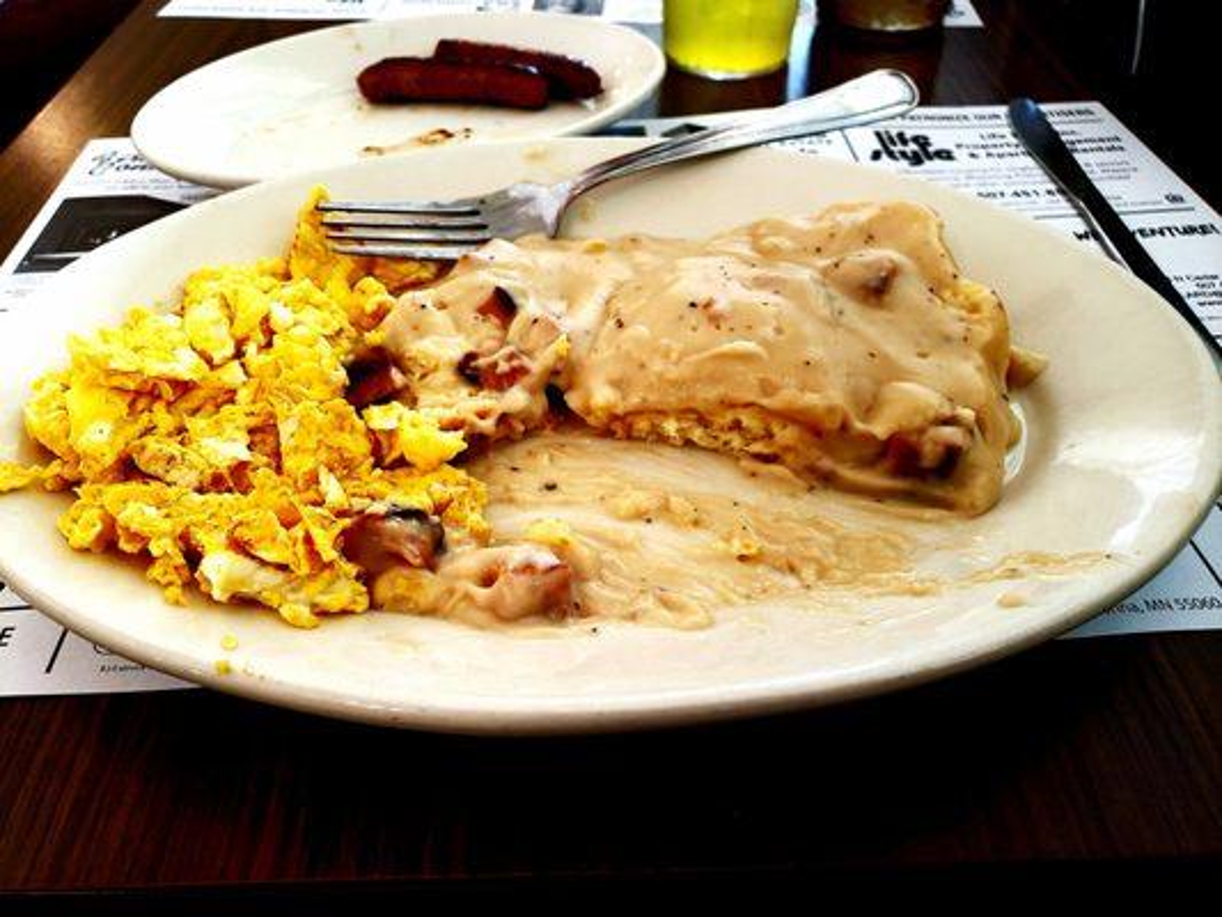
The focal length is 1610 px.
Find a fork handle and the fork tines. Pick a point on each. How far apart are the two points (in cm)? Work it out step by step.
Fork handle: pixel (771, 127), depth ≈ 51.0 cm
Fork tines: pixel (404, 228), depth ≈ 48.8 cm
Gap across the image ≈ 11.9 cm
Depth gap = 51.0 - 48.8 = 2.2 cm
Total distance = √(gap across the image² + depth gap²) = √(11.9² + 2.2²) = 12.1 cm
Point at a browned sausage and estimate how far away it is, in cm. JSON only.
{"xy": [452, 83], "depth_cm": 60.3}
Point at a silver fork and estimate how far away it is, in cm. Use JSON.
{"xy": [553, 200], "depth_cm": 49.8}
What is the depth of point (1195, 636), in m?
0.395
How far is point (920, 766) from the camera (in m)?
0.371
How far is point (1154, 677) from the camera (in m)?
0.387
